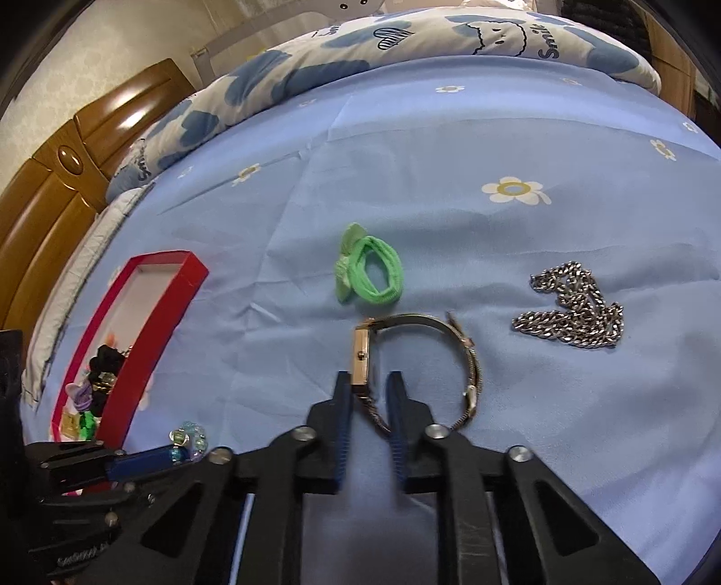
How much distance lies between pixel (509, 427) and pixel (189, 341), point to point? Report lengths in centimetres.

21.6 cm.

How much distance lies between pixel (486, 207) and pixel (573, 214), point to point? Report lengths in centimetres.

6.5 cm.

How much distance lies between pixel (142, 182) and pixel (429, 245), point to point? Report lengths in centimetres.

101.6 cm.

